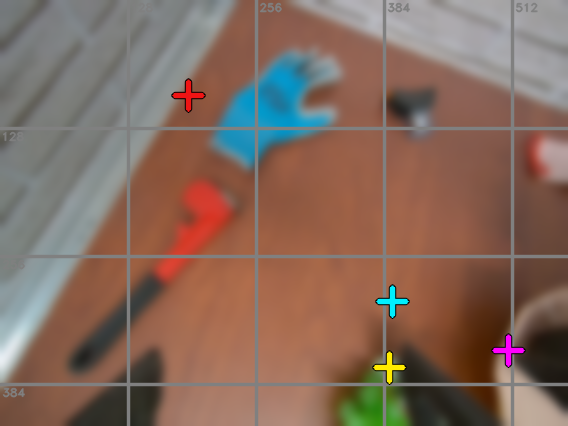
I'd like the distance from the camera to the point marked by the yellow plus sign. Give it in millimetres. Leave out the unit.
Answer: 240
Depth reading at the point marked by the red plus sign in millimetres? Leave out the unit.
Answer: 347
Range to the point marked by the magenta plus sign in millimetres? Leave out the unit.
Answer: 244
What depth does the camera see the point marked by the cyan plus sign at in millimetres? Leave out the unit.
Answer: 285
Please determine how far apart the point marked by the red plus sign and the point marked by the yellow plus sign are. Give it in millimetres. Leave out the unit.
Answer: 407
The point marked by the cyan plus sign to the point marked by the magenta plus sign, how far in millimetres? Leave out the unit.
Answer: 115
